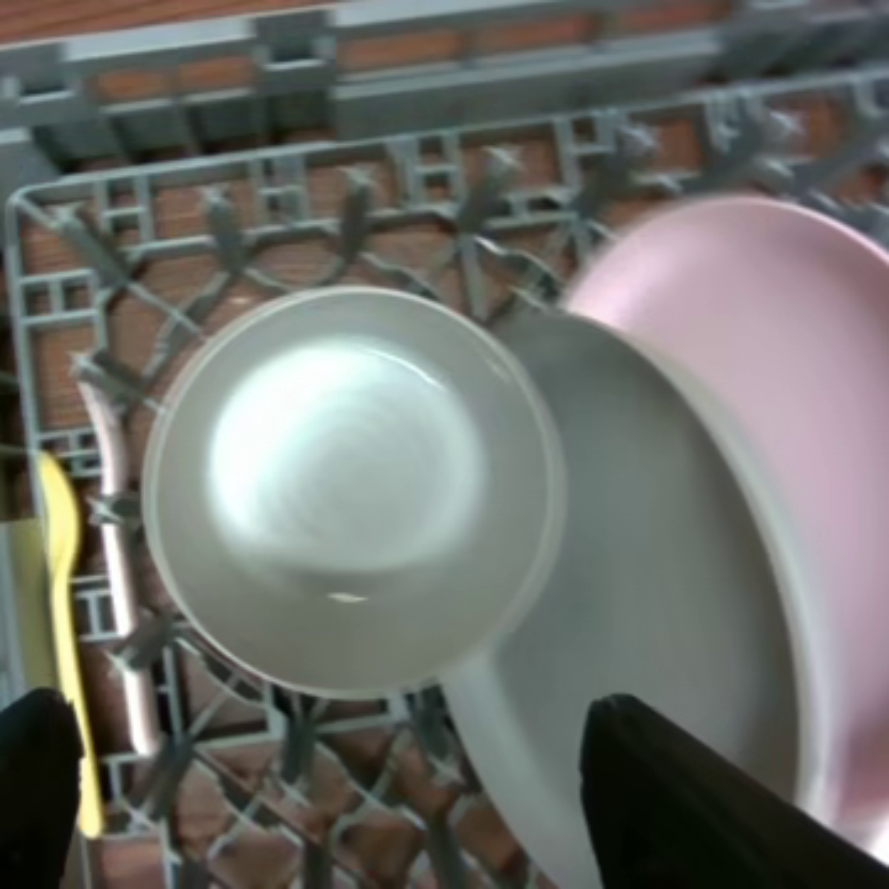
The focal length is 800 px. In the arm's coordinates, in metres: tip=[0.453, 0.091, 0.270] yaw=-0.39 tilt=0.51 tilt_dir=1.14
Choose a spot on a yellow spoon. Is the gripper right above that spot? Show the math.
Yellow spoon: pixel (65, 529)
Going straight down, the gripper lands at: (319, 590)
Offset right in the image ≈ -0.105 m
Offset up in the image ≈ 0.016 m
Image right, in the arm's axes = (cos(yaw), sin(yaw)) = (cos(-0.39), sin(-0.39)) = (0.925, -0.380)
Image up, in the arm's axes = (-sin(yaw), cos(yaw)) = (0.380, 0.925)
Move = offset right × image right + offset up × image up = -0.105 × (0.925, -0.380) + 0.016 × (0.380, 0.925) = (-0.091, 0.055) m
Goal = tip + move = (0.453, 0.091) + (-0.091, 0.055) = (0.362, 0.146) m
Length of the move = √((-0.091)² + 0.055²) = 0.106 m
Lined up (within 0.02 m)? 0.106 ≥ 0.02, so no
